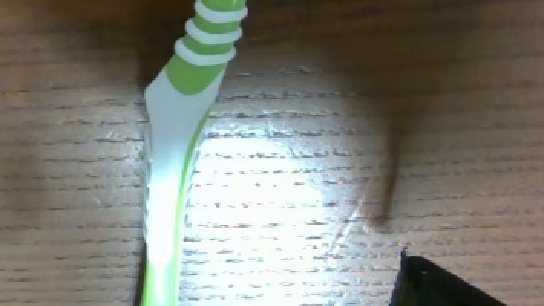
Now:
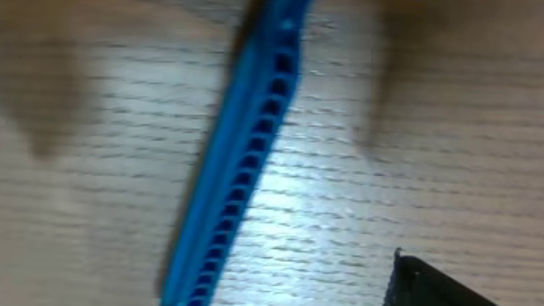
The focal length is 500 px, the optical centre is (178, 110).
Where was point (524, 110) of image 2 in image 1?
[105, 88]
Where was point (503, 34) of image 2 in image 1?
[35, 5]
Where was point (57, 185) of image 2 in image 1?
out of view
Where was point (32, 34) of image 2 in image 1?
out of view
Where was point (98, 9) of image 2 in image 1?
out of view
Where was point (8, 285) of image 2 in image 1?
out of view
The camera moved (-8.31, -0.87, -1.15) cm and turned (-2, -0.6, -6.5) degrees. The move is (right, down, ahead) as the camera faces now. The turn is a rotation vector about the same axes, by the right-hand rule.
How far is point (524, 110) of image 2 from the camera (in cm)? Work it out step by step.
Match in image 1: (105, 88)
Lens distortion: small
Without the rotation = (105, 88) rotated by (2, 0.6, 6.5) degrees = (114, 63)
Parallax in x = 114 - 524 = -410 px
Pixels from centre = 114 - 178 = -64 px
Depth = (focal length * move right - pixels from centre * move ahead) / parallax = (500 * (-8.31) - (-64) * (-1.15)) / (-410) = (-4155 - 73.6) / (-410) = -4228.6 / (-410) = 10.3 cm
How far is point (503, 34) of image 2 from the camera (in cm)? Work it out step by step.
Match in image 1: (35, 5)
Lens distortion: small
Without the rotation = (35, 5) rotated by (2, 0.6, 6.5) degrees = (53, -28)
Parallax in x = 53 - 503 = -450 px
Pixels from centre = 53 - 178 = -125 px
Depth = (focal length * move right - pixels from centre * move ahead) / parallax = (500 * (-8.31) - (-125) * (-1.15)) / (-450) = (-4155 - 143.75) / (-450) = -4298.75 / (-450) = 9.6 cm
